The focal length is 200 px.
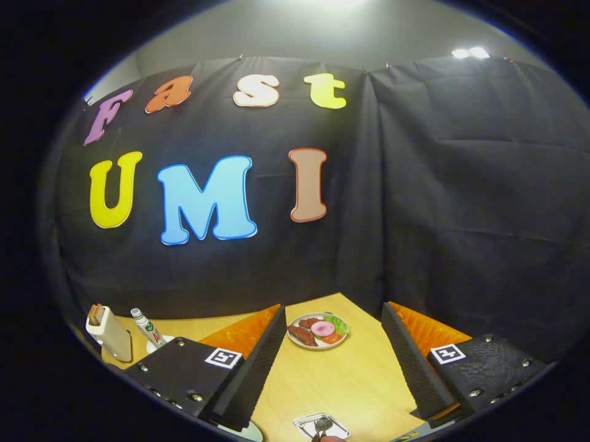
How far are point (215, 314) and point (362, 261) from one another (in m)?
0.734

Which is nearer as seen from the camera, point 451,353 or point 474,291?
point 451,353

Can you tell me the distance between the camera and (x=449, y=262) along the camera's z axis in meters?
0.566

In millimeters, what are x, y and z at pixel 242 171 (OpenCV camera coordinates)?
(-197, -204, 700)

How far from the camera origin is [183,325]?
633mm

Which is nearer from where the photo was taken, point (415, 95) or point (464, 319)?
point (464, 319)

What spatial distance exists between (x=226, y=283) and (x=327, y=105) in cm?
98.3

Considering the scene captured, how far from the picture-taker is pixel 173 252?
24.89 inches

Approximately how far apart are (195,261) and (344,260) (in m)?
0.667

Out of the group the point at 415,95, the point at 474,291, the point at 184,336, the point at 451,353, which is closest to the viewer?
the point at 451,353

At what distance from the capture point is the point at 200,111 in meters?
0.620

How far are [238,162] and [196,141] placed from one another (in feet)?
0.652

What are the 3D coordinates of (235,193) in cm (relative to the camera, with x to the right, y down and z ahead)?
(-21.8, -11.4, 69.7)

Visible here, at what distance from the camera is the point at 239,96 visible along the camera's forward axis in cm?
66.3

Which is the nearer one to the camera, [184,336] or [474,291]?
[474,291]

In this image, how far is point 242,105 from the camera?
67.4 centimetres

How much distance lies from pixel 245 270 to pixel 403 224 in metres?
0.682

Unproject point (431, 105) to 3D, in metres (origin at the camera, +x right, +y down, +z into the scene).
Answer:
(0.516, -0.566, 0.551)

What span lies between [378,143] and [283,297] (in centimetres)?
92.9

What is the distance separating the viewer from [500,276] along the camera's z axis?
372 millimetres

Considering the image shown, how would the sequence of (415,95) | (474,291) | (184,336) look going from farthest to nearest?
(415,95), (184,336), (474,291)

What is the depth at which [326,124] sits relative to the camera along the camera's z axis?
0.800m

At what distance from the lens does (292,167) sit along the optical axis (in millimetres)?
772
